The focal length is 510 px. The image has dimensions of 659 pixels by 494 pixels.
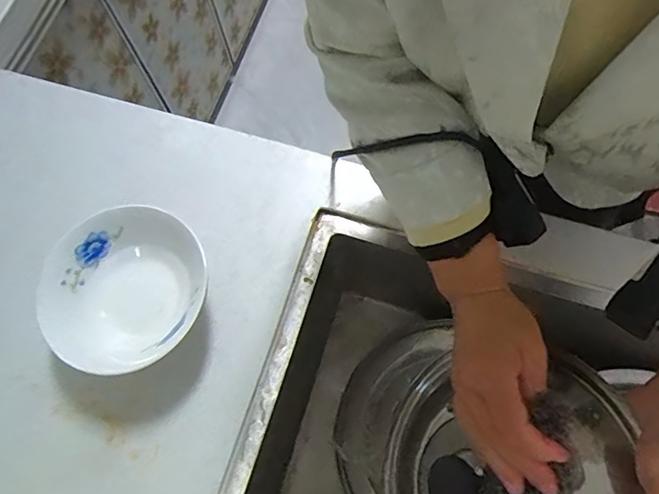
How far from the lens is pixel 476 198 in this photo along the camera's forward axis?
1.273 ft

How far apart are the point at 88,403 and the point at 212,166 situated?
284 millimetres

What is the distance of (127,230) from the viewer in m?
0.509

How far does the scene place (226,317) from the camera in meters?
0.527

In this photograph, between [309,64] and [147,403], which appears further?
[309,64]

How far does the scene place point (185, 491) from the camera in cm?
48.0

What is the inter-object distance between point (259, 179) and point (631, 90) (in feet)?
1.310

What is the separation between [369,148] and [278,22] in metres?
1.444

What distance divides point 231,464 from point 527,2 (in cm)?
44.5

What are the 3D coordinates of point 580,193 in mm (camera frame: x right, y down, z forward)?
(232, -49, 472)

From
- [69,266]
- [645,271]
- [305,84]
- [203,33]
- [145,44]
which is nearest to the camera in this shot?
[645,271]

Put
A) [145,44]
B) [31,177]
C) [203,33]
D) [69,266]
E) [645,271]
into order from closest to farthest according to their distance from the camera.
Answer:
[645,271], [69,266], [31,177], [145,44], [203,33]

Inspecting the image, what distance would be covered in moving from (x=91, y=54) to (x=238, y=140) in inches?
20.21

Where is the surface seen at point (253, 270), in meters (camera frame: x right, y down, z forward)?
(-0.081, 0.026, 0.544)

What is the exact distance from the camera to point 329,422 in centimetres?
70.2

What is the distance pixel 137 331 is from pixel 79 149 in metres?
0.252

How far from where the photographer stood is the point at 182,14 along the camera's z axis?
116.6 cm

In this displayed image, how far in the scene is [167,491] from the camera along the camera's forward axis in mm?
481

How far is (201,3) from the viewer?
1232 mm

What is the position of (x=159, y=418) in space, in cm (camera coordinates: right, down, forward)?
(-16.7, 16.8, 50.0)

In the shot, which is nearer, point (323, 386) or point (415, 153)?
point (415, 153)

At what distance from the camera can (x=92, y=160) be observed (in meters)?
0.597
